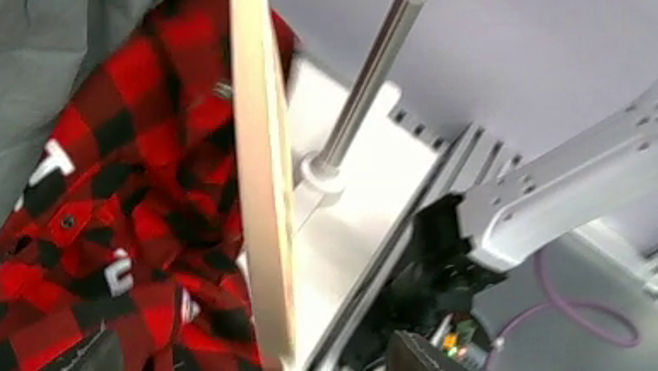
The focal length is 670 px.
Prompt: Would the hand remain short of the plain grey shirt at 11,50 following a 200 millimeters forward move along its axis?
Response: Yes

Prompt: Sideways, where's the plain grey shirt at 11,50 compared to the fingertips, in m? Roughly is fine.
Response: 0.17 to the left

